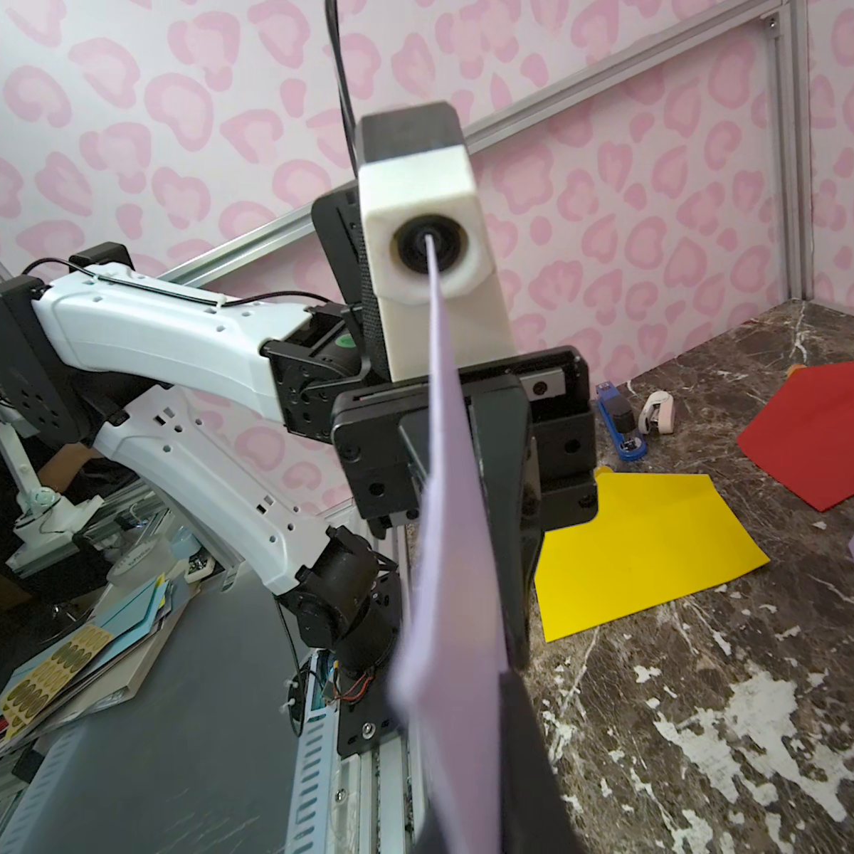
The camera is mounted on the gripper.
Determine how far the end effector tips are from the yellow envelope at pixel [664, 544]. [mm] 449 millimeters
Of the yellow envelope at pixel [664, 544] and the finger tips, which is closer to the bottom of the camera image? the finger tips
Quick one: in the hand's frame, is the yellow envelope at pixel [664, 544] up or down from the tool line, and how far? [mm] 237 millimeters down
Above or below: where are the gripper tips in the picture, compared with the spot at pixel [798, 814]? above
